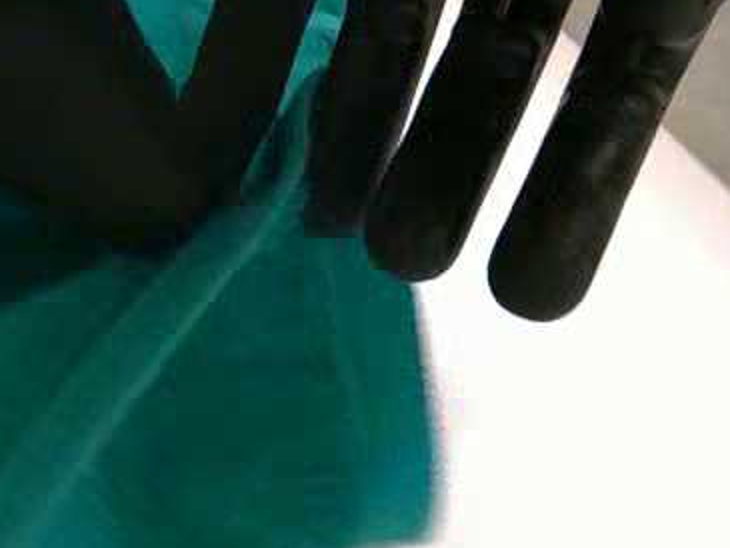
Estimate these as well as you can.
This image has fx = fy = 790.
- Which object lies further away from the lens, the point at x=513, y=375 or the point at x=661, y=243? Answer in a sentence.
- The point at x=661, y=243 is further away.
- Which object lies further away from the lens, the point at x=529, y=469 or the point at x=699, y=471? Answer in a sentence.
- The point at x=699, y=471 is further away.
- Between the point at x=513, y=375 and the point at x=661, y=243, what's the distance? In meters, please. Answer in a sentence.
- They're about 0.218 m apart.
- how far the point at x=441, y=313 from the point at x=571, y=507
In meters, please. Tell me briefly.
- About 0.077 m, straight-line.
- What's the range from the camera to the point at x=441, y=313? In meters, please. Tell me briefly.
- 0.281 m or so.
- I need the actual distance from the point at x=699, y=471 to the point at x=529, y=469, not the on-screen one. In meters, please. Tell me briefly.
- Just about 0.089 m.
